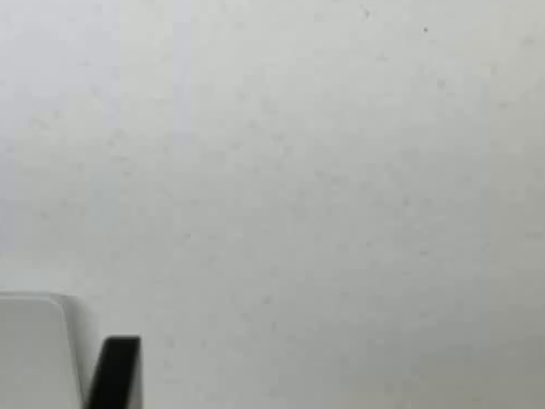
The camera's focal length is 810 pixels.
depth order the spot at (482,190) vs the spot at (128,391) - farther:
The spot at (482,190).
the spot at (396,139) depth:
35.3 cm.
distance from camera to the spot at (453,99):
34.6 cm.
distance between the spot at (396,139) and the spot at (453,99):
2.7 cm.
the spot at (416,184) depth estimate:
36.0 cm.
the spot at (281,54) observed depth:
34.2 cm.
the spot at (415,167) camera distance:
35.7 cm.
